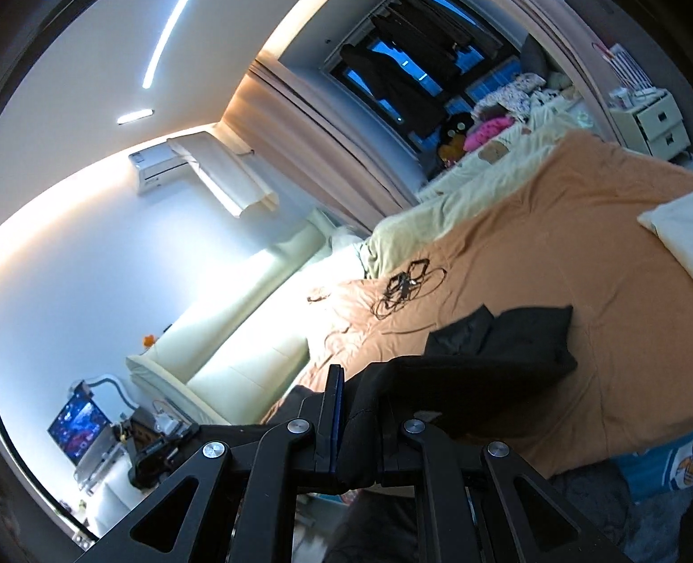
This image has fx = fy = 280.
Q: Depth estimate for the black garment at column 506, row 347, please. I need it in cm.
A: About 43.5 cm.
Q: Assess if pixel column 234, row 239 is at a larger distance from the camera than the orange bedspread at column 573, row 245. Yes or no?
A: yes
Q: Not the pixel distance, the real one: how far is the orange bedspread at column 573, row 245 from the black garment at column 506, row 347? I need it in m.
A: Just about 0.338 m.
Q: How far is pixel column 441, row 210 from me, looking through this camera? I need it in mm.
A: I'd say 1340 mm.
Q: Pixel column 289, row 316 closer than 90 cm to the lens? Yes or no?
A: no
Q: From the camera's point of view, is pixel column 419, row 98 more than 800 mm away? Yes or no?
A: yes
